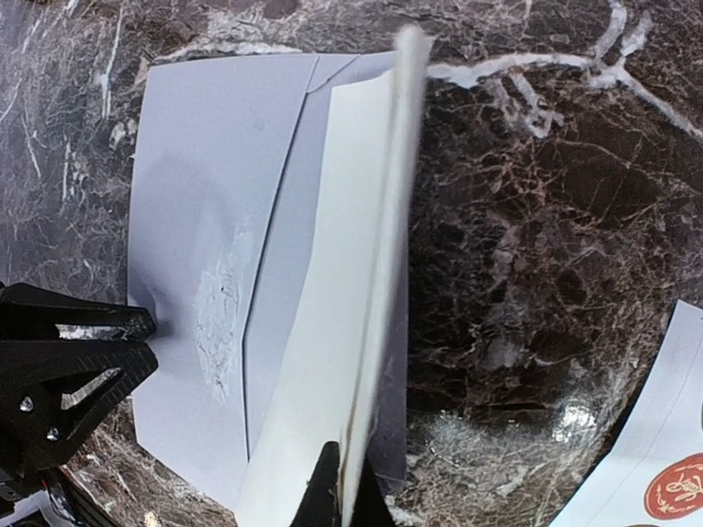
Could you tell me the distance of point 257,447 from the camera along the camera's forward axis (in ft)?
0.50

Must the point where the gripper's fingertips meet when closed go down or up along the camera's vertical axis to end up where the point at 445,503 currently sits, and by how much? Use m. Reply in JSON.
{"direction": "down", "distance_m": 0.038}

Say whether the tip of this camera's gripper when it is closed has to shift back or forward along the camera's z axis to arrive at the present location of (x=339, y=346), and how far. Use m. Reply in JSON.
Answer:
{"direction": "forward", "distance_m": 0.025}

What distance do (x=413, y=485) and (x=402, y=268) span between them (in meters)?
0.08

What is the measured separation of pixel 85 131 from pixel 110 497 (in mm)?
305

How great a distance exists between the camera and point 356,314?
0.374 feet

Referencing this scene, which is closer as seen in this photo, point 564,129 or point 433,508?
point 564,129

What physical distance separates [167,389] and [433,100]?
177 mm

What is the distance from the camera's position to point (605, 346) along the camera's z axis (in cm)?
9.0

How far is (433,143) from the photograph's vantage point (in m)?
0.10

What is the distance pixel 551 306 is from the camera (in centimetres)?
9.6

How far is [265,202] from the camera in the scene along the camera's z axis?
13.1 centimetres

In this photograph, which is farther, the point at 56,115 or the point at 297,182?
the point at 56,115

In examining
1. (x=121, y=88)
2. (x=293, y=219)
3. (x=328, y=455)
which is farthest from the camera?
(x=121, y=88)

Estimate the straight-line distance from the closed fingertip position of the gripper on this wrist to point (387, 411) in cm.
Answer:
3.2

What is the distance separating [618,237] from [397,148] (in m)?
0.07

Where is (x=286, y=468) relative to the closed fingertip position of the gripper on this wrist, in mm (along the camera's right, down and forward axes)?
(-23, 32, 44)

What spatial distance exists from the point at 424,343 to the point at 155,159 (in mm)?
139

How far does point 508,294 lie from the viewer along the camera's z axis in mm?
101

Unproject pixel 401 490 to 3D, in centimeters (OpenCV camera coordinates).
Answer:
(2.3, 8.6, 12.4)

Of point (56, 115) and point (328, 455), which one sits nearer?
point (328, 455)

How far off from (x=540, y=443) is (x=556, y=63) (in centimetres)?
11.7

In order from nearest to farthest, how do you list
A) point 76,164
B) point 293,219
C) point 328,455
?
1. point 328,455
2. point 293,219
3. point 76,164

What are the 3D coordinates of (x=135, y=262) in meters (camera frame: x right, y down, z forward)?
(-0.103, 0.000, 0.169)

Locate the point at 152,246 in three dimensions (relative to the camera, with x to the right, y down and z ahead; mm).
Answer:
(-89, -8, 162)

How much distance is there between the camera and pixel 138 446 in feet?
0.66

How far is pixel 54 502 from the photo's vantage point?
0.34 m
